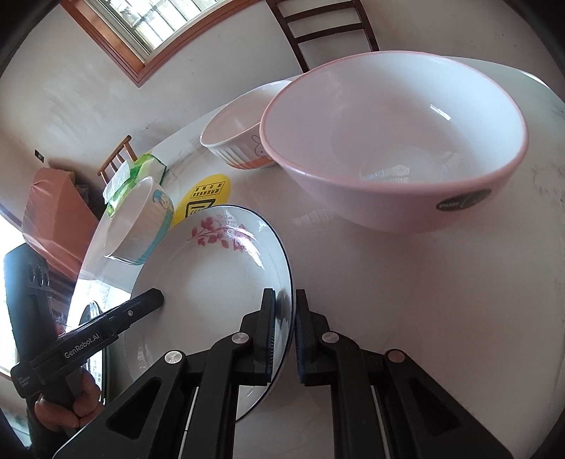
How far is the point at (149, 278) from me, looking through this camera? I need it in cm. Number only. 18.3
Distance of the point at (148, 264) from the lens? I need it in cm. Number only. 18.4
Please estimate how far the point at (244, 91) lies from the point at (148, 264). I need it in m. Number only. 1.013
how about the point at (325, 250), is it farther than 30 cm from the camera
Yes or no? no
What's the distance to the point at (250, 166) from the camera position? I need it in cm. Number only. 20.1
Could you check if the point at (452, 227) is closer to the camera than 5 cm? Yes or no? no
